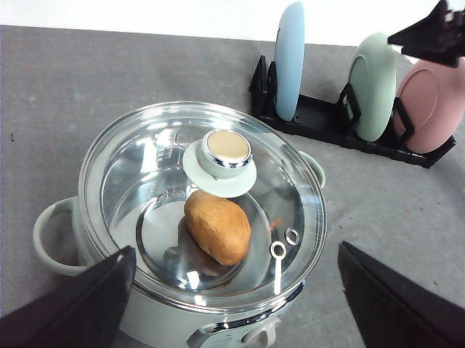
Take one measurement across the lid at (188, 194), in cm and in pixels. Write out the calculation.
True span ~ 23.5 cm
Edge pixels: (111, 125), (293, 288)
Apparent span = sqrt((293 - 111)**2 + (288 - 125)**2) = 244 px
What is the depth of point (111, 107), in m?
0.553
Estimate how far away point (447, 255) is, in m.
0.565
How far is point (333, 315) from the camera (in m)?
0.434
